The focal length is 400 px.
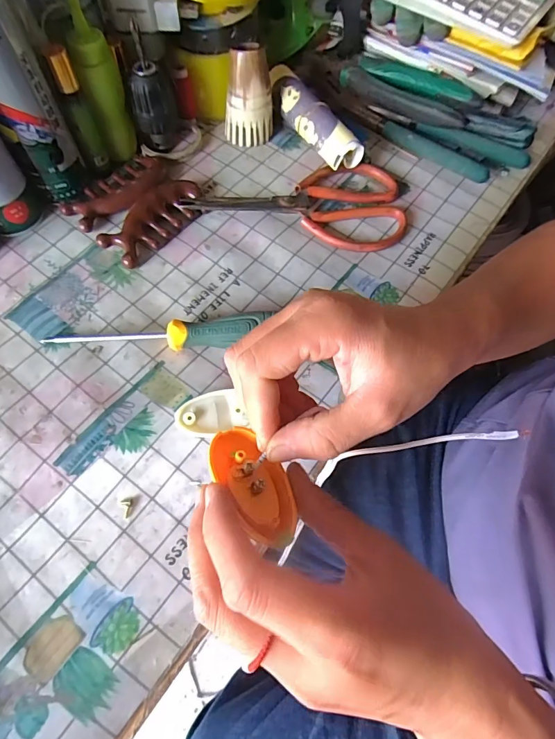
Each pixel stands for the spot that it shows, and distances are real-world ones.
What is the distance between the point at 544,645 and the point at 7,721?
1.095 ft

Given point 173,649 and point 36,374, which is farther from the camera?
point 36,374

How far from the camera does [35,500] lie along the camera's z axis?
0.847 feet

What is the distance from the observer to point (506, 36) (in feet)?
1.22

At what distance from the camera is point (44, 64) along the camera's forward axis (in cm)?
29.3

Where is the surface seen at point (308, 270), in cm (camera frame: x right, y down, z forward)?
(2.7, -8.6, 34.5)

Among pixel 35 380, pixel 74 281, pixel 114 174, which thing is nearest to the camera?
pixel 35 380

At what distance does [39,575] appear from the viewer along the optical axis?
0.788 feet

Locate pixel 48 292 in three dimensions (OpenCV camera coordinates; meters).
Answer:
(-0.189, -0.063, 0.326)

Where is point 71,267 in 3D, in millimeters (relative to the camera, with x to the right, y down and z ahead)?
(-177, -87, 339)

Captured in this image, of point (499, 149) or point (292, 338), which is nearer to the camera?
point (292, 338)

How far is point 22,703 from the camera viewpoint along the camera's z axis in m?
0.21

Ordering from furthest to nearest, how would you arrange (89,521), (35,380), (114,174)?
1. (114,174)
2. (35,380)
3. (89,521)

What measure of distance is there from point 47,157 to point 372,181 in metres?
0.29

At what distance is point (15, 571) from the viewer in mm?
241

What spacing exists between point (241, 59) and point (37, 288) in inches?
10.36

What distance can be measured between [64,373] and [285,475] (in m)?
0.20

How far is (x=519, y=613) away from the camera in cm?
28.6

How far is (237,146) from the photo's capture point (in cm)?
41.2

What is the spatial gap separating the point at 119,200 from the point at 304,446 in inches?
11.88

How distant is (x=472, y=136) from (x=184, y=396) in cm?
38.9

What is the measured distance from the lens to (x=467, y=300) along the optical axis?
0.22 m

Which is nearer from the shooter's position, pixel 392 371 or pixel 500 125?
pixel 392 371
